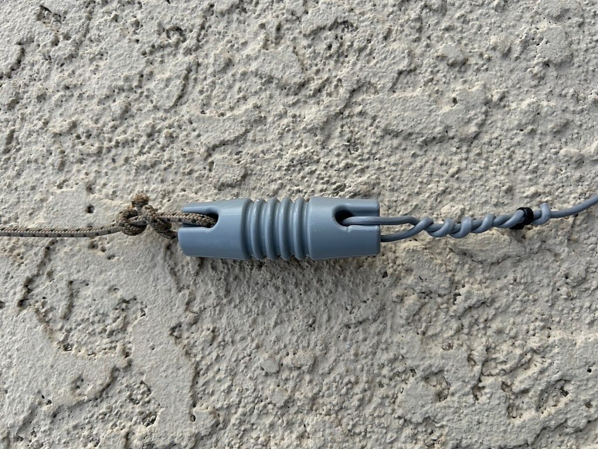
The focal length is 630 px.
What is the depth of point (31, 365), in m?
0.248
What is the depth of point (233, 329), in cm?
24.6
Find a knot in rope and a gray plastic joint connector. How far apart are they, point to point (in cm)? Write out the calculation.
Knot in rope: at (143, 218), depth: about 23.9 cm
Gray plastic joint connector: at (282, 229), depth: about 22.5 cm
Gap in the image plane: about 5.4 cm
Depth gap = 23.9 - 22.5 = 1.4 cm
Total distance = sqrt(gap in the image plane^2 + depth gap^2) = sqrt(5.4^2 + 1.4^2) = 5.6 cm
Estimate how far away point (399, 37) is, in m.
0.258
